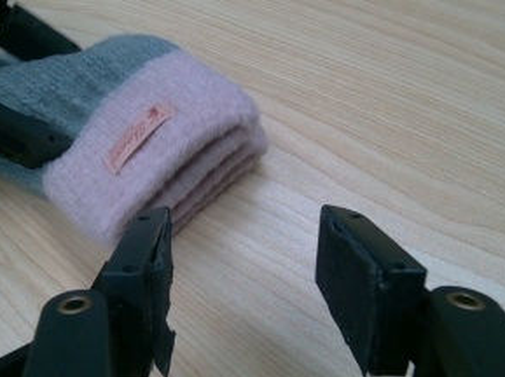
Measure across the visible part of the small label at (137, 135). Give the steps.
Physical size ≈ 3.2 cm
Edge pixels: (107, 167), (167, 105)
Apparent size = √((167 − 107)² + (167 − 105)²) = 86 px
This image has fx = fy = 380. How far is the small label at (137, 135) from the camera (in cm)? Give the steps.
Distance = focal length × physical size ÷ apparent size = 380 × 3.2 ÷ 86 = 14.1 cm
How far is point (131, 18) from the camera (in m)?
0.233
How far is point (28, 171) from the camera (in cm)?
16.1
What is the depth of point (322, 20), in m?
0.221
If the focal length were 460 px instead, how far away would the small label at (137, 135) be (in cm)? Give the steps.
Distance = focal length × physical size ÷ apparent size = 460 × 3.2 ÷ 86 = 17.1 cm
